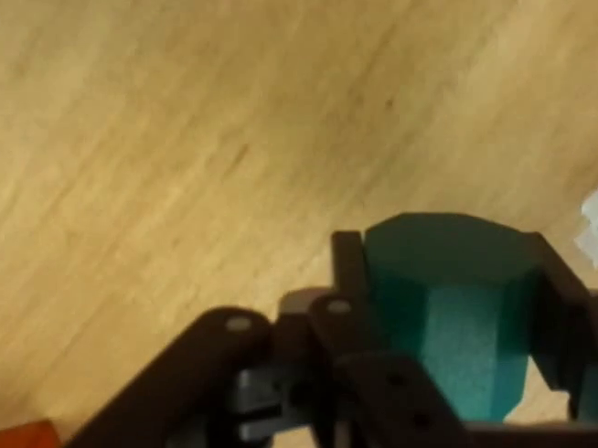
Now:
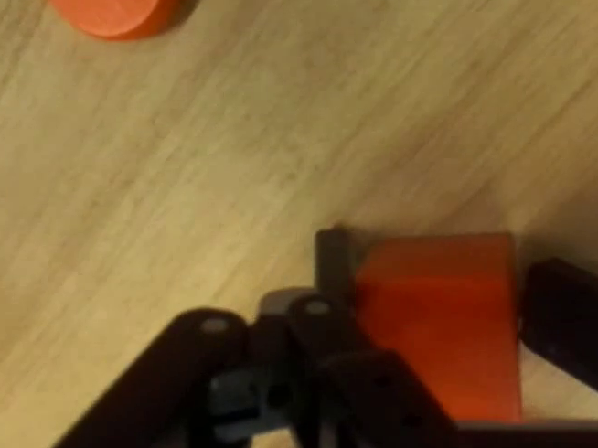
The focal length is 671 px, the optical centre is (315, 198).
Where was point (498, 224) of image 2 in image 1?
[38, 417]
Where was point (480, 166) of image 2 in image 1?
[19, 382]
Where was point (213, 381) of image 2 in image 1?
on the gripper
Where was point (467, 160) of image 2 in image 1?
[10, 378]
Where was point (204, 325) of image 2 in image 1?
on the gripper
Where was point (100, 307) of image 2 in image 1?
out of view
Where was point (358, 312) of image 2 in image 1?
on the gripper
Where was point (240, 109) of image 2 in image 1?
out of view
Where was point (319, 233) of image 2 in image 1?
moved
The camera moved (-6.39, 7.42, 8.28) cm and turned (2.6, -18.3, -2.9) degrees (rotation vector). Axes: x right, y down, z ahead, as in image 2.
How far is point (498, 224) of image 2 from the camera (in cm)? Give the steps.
Match in image 1: (38, 417)
Lens distortion: small
With the camera's turn undone = (38, 417) rotated by (-2.6, 18.3, 2.9) degrees = (254, 425)
Parallax in x = 254 − 498 = -244 px
Pixels from centre = 254 − 315 = -61 px
Depth = (focal length × move right − pixels from centre × move ahead) / parallax = (671 × (-6.39) − (-61) × 8.28) / (-244) = (-4287.69 − (-505.08)) / (-244) = -3782.61 / (-244) = 15.5 cm
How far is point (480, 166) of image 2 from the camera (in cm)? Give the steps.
Match in image 1: (19, 382)
Lens distortion: small
With the camera's turn undone = (19, 382) rotated by (-2.6, 18.3, 2.9) degrees = (239, 389)
Parallax in x = 239 − 480 = -241 px
Pixels from centre = 239 − 315 = -76 px
Depth = (focal length × move right − pixels from centre × move ahead) / parallax = (671 × (-6.39) − (-76) × 8.28) / (-241) = (-4287.69 − (-629.28)) / (-241) = -3658.41 / (-241) = 15.2 cm
